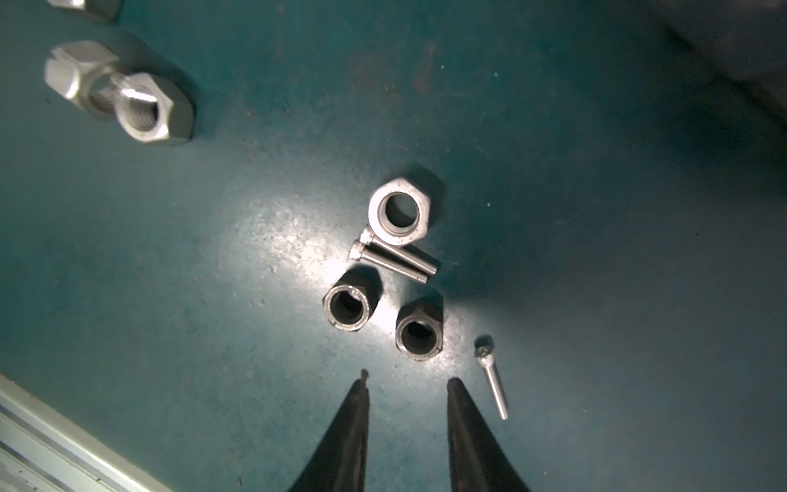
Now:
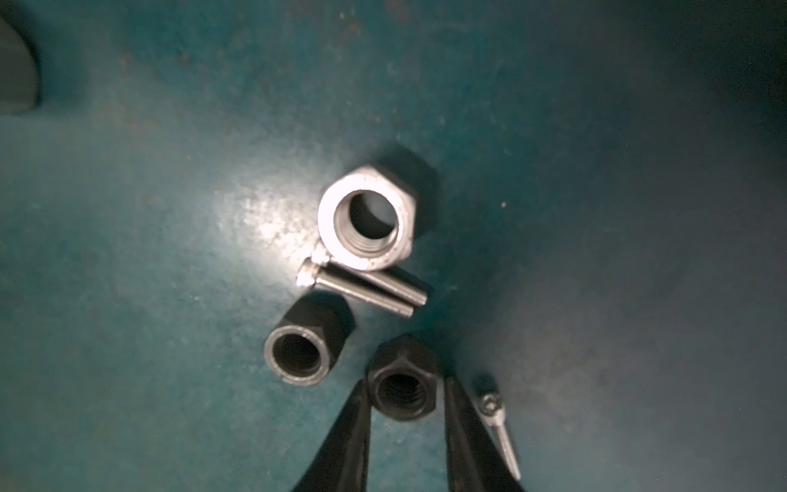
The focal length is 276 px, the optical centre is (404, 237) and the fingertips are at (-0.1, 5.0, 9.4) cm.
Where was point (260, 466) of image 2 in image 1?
[305, 410]
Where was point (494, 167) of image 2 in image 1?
[482, 180]
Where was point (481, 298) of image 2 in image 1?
[475, 271]
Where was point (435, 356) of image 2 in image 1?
[443, 314]
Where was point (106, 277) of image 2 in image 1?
[213, 255]
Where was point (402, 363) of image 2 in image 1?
[419, 314]
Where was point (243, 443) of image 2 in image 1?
[294, 389]
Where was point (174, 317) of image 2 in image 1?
[257, 285]
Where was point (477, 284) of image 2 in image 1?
[472, 261]
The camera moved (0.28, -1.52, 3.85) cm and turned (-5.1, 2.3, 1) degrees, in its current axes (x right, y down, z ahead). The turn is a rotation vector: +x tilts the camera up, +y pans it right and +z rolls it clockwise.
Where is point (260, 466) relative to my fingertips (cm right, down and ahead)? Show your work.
In image 1: (305, 410)
Lens distortion: small
With the camera's turn undone = (305, 410) rotated by (5.1, -2.3, -1) degrees = (300, 381)
Disparity in y = 381 - 466 = -85 px
Pixels from centre = 381 - 237 = 144 px
Depth = (focal length * move down - pixels from centre * move ahead) / disparity = (276 * (-1.52) - 144 * 3.85) / (-85) = (-419.52 - 554.4) / (-85) = -973.92 / (-85) = 11.5 cm
Right of the camera: about -6.1 cm
Down from the camera: about 9.0 cm
Offset = (right, down, depth) - fingertips = (-6.1, 9.0, 11.5) - (-0.1, 5.0, 9.4) = (-6.0, 4.0, 2.1) cm
Would the fingertips close on that exact spot? no
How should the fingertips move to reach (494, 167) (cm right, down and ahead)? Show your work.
In image 1: (482, 180)
Lens distortion: small
With the camera's turn undone = (482, 180) rotated by (5.1, -2.3, -1) degrees = (471, 153)
Disparity in x = 471 - 494 = -23 px
Pixels from centre = 471 - 404 = 67 px
Depth = (focal length * move right - pixels from centre * move ahead) / disparity = (276 * 0.28 - 67 * 3.85) / (-23) = (77.28 - 257.95) / (-23) = -180.67 / (-23) = 7.9 cm
Right of the camera = (x - centre x) * depth / focal length = (494 - 404) * 7.9 / 276 = 2.6 cm
Down from the camera = (y - centre y) * depth / focal length = (167 - 237) * 7.9 / 276 = -2.0 cm
Offset = (right, down, depth) - fingertips = (2.6, -2.0, 7.9) - (-0.1, 5.0, 9.4) = (2.7, -7.0, -1.5) cm
Would the fingertips close on that exact spot? no
